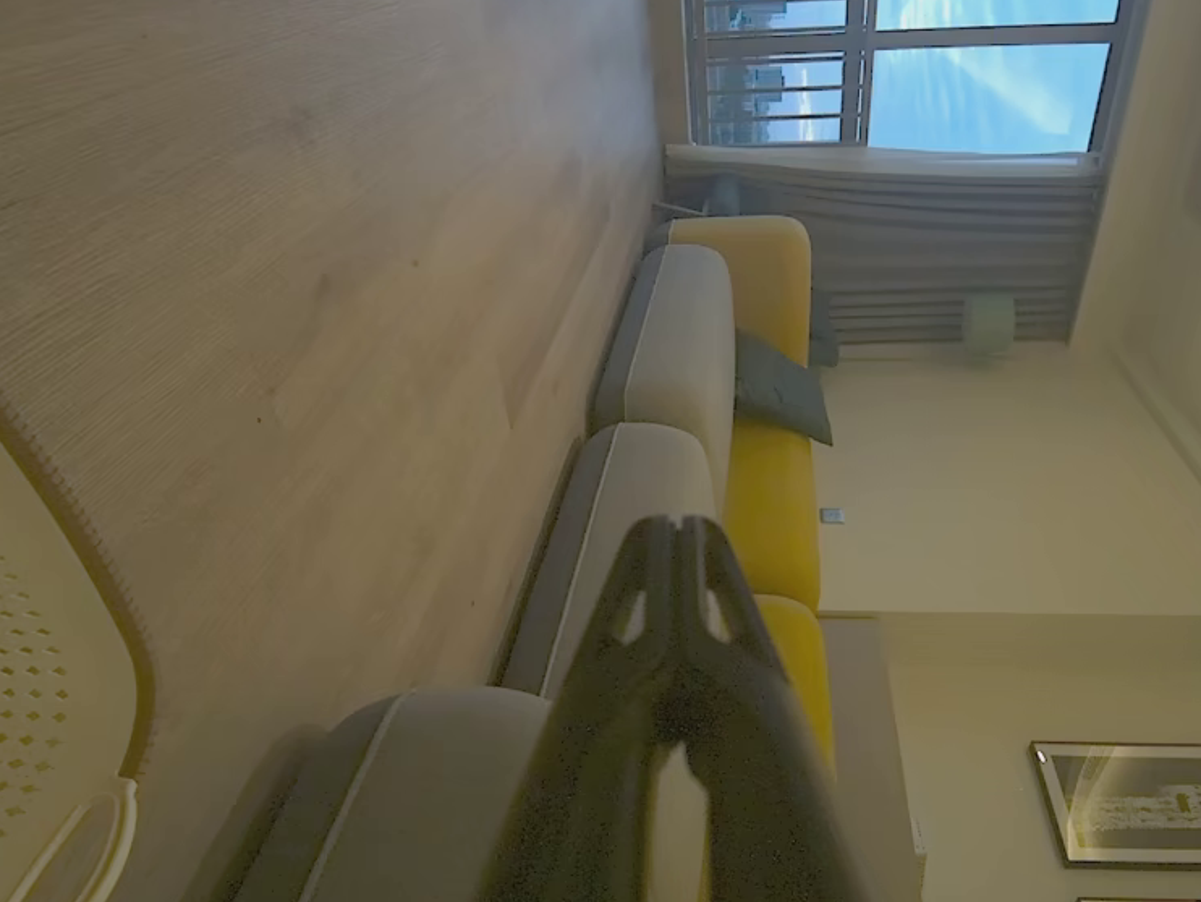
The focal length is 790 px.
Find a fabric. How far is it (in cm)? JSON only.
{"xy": [936, 227], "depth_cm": 379.5}
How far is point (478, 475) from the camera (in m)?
1.367
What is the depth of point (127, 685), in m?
0.433
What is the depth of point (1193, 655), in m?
2.765
